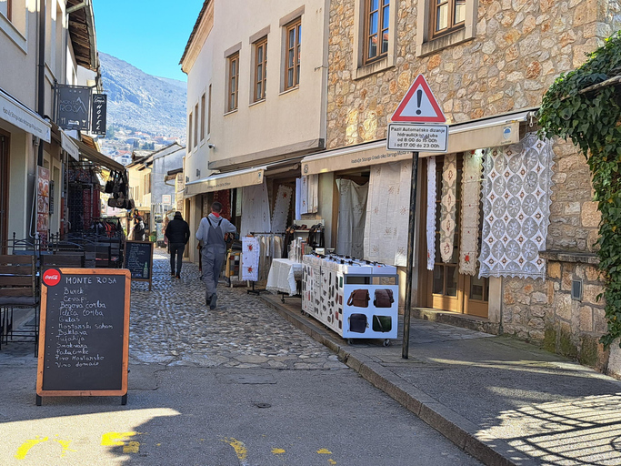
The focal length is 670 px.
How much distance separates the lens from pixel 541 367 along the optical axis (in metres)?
6.67

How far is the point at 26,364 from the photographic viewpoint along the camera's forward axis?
21.9ft

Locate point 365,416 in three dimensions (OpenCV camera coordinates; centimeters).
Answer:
(43, 144, 528)

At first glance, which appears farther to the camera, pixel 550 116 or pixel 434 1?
pixel 434 1

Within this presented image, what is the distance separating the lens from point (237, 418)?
200 inches

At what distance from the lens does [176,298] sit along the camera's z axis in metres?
12.8

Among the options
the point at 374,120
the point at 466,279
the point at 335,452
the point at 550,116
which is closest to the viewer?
the point at 335,452

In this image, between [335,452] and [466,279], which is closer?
[335,452]

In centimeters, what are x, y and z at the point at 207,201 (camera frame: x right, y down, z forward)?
(-356, -109, 2329)

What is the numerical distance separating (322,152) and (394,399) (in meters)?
8.09

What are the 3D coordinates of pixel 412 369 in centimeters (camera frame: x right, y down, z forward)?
(99, 132, 652)

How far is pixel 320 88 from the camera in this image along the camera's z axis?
13.5 m

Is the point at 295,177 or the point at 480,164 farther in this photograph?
the point at 295,177

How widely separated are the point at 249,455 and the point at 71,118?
36.5 feet

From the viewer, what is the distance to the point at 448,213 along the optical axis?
9.51 m

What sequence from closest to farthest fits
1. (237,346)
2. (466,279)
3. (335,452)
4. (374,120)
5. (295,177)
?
(335,452) → (237,346) → (466,279) → (374,120) → (295,177)

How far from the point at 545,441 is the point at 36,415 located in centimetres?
359

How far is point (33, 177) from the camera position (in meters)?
11.4

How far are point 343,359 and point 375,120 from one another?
542 centimetres

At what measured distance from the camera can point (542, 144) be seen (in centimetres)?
785

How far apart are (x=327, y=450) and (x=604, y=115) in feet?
13.0

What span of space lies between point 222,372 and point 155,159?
4514 centimetres

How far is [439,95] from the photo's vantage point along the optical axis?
997 centimetres
